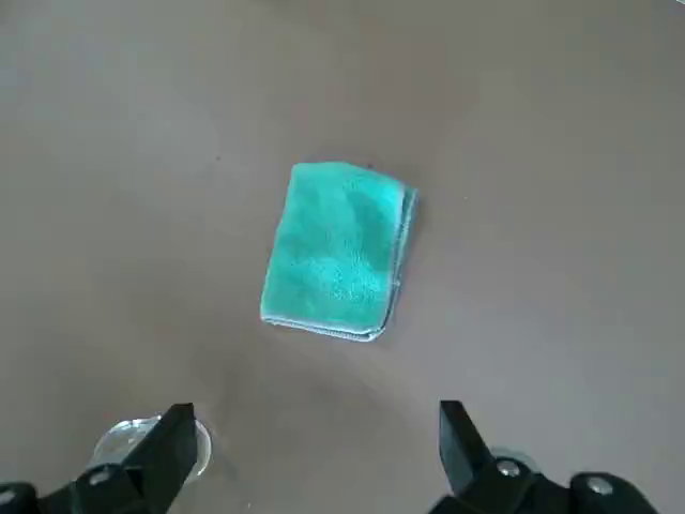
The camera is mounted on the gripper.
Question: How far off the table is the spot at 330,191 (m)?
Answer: 0.021 metres

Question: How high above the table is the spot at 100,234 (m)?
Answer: 0.000 metres

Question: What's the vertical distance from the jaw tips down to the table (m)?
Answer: 0.192 metres

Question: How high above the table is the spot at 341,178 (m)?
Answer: 0.023 metres

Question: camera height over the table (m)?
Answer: 0.353 metres

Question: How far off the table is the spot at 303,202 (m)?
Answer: 0.017 metres

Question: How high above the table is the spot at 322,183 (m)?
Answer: 0.021 metres

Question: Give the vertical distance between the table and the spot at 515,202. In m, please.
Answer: 0.000 metres

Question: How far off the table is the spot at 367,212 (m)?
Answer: 0.019 metres

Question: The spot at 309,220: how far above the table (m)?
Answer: 0.015 metres

